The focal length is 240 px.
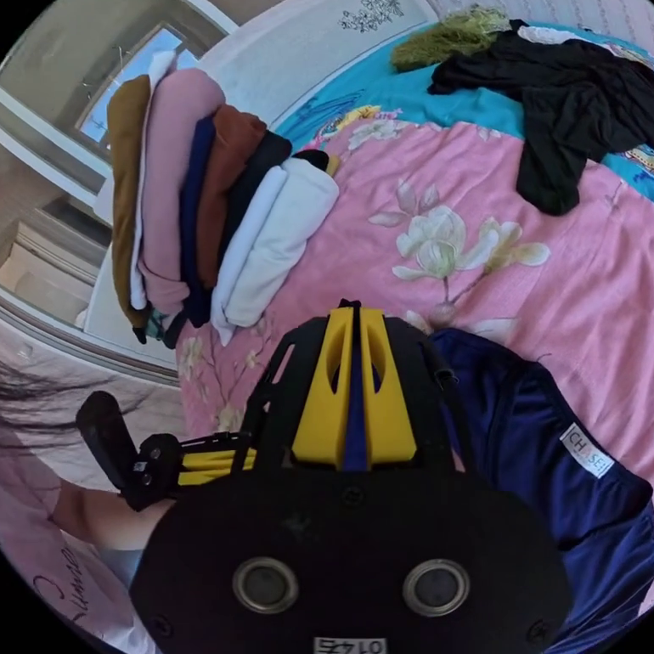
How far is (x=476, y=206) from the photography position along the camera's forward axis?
0.206 metres

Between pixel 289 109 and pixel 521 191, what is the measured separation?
3.292ft

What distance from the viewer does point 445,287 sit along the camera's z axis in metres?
0.215

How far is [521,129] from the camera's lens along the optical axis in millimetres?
183

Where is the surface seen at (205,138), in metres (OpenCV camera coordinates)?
(-0.154, -0.222, 0.215)

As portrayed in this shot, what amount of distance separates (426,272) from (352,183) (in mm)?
218

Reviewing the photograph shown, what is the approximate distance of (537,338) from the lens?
14.5 centimetres

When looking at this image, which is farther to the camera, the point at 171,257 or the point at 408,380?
the point at 171,257

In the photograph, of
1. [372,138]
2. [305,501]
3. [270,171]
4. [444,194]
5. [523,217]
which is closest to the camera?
[305,501]

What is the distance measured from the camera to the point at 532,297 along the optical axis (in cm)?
15.3

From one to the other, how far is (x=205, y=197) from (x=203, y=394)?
0.354 metres

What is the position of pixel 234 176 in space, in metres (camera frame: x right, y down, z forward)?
(-0.126, -0.195, 0.266)

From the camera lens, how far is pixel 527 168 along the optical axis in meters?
0.173

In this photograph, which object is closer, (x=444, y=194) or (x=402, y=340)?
(x=402, y=340)

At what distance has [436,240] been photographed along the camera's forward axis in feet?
0.749

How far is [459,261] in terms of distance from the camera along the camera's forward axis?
0.209 metres

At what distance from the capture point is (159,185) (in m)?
0.217

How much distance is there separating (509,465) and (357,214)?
1.117ft

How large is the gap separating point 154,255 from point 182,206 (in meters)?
0.072

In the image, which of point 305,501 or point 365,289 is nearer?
point 305,501

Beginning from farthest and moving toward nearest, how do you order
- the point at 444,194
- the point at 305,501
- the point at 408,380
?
the point at 444,194
the point at 408,380
the point at 305,501

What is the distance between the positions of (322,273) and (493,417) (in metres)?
0.266

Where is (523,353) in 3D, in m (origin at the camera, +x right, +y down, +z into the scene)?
(0.156, 0.024, 0.151)
